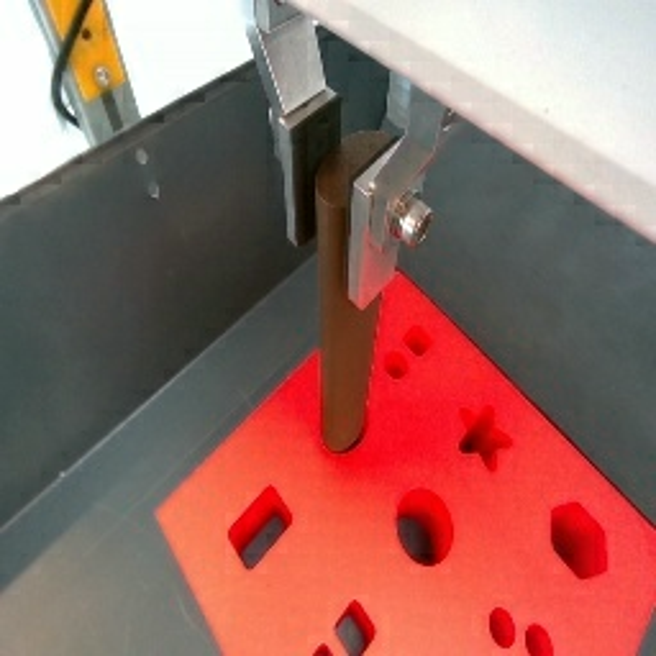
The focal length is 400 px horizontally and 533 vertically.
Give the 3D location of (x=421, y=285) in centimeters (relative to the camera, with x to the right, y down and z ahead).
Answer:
(9.8, -3.1, 38.7)

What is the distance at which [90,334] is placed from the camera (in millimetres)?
282

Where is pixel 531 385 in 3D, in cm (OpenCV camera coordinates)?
(17.8, 3.6, 33.4)

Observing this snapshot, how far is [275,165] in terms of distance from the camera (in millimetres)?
337

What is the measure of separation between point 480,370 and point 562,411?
0.087 m

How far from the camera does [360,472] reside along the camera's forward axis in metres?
0.259

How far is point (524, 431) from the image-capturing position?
27.4 centimetres

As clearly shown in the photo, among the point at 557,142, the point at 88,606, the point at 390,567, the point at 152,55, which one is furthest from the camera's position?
the point at 152,55

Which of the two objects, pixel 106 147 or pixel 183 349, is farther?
pixel 183 349

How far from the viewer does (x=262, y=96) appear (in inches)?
12.00

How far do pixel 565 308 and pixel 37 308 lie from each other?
38.3 cm

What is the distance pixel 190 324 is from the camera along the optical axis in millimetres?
337

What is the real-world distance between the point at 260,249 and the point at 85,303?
0.144m

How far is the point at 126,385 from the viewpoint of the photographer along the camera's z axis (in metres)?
0.316

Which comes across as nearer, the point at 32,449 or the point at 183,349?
the point at 32,449

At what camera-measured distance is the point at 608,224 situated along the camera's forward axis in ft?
0.988

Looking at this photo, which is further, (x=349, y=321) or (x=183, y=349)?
(x=183, y=349)

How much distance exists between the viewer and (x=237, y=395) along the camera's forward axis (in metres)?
0.337

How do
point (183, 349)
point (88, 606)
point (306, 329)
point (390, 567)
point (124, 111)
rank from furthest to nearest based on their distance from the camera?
point (306, 329)
point (183, 349)
point (124, 111)
point (88, 606)
point (390, 567)

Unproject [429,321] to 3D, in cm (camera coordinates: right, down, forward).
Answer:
(8.5, -0.4, 31.4)

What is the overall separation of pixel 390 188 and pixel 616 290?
276 millimetres

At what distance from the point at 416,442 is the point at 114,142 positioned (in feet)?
0.808

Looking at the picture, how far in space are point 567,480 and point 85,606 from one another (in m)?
0.326
